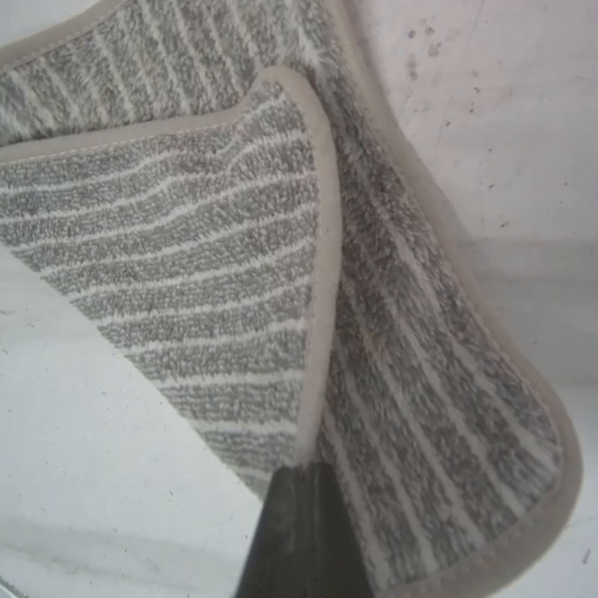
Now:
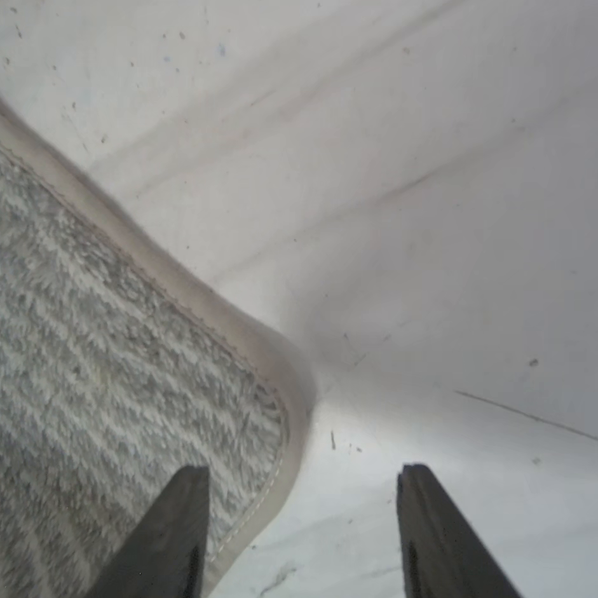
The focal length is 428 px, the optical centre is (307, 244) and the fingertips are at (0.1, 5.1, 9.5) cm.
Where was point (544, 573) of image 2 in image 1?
out of view
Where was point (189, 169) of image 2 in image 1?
[572, 286]
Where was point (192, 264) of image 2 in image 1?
[533, 358]
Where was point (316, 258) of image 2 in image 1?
out of view
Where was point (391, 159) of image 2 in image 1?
out of view
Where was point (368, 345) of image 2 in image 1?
out of view
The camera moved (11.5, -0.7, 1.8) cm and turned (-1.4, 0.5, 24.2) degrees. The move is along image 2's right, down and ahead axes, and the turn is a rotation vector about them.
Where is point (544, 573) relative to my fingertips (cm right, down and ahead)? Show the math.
Same point in image 1: out of view, so can't triangulate
Depth by eye ≈ 11.9 cm
Right of the camera ≈ 6.6 cm
Down from the camera ≈ 8.6 cm
From the fingertips = (right, down, depth) − fingertips = (6.6, 8.6, 11.9) − (0.1, 5.1, 9.5) = (6.5, 3.5, 2.4) cm
Would the fingertips close on that exact spot? no
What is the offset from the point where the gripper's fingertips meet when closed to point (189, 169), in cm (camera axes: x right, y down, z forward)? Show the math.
Same point in image 1: (572, 286)
Lens distortion: small
With the camera's turn undone = (572, 286) rotated by (1.4, -0.5, -24.2) degrees = (559, 165)
Shift in x = 559 − 189 = 370 px
Pixels from centre = 559 − 307 = 252 px
Depth = (focal length × move right − pixels from centre × move ahead) ÷ shift = (428 × 11.5 − 252 × 1.8) ÷ 370 = (4922 − 453.6) ÷ 370 = 4468.4 ÷ 370 = 12.1 cm
Right of the camera = (x − centre x) × depth ÷ focal length = (189 − 307) × 12.1 ÷ 428 = -3.3 cm
Down from the camera = (y − centre y) × depth ÷ focal length = (169 − 244) × 12.1 ÷ 428 = -2.1 cm
From the fingertips = (right, down, depth) − fingertips = (-3.3, -2.1, 12.1) − (0.1, 5.1, 9.5) = (-3.4, -7.2, 2.6) cm
Would the fingertips close on that exact spot? no
